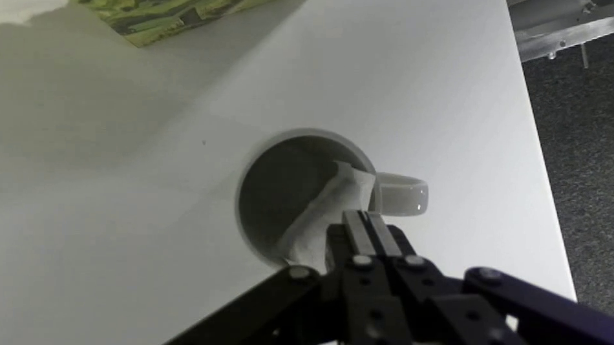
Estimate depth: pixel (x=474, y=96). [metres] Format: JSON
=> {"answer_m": 0.331}
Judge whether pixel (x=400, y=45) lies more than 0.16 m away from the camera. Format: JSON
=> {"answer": true}
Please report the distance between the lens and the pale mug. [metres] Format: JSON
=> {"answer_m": 0.322}
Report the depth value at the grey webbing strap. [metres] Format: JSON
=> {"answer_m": null}
